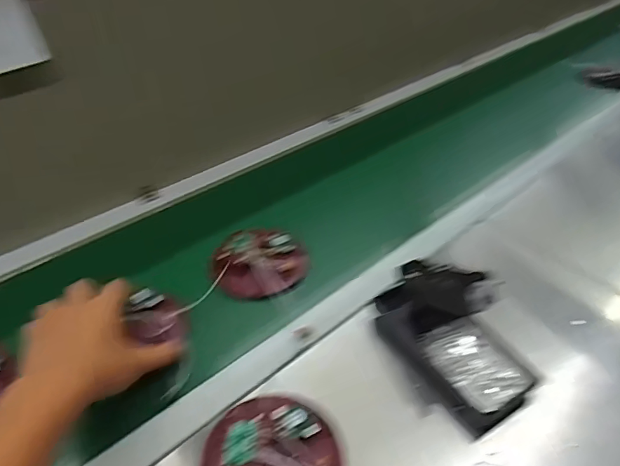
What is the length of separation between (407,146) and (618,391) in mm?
680

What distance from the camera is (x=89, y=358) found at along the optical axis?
36.4 cm

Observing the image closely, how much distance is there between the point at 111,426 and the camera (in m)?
0.43

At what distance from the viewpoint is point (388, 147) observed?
46.74 inches

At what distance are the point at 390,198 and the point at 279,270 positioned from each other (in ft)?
2.43

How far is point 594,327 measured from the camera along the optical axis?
0.84 meters

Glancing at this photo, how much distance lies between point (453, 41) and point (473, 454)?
0.89 metres

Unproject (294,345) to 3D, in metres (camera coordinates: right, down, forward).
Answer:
(-0.017, 0.122, 0.497)

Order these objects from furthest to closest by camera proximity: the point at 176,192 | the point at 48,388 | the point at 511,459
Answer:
1. the point at 511,459
2. the point at 176,192
3. the point at 48,388

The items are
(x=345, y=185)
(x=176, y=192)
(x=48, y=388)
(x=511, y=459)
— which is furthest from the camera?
(x=345, y=185)

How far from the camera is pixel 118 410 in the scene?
440mm

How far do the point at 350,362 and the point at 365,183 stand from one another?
1.661 ft

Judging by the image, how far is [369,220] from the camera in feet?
4.23

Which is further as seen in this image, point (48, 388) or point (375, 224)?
point (375, 224)

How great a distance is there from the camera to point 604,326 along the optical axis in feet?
2.66

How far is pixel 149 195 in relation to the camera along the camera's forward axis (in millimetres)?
708

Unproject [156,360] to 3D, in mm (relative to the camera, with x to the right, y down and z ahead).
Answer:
(-148, 122, 440)

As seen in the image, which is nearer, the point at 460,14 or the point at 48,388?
the point at 48,388

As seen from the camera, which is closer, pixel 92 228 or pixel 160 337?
pixel 160 337

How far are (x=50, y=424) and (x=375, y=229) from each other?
1052 mm

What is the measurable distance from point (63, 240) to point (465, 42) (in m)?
0.92

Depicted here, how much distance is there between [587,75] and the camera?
108.8 cm

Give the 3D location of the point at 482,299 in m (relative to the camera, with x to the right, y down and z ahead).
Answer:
(0.152, 0.058, 0.404)
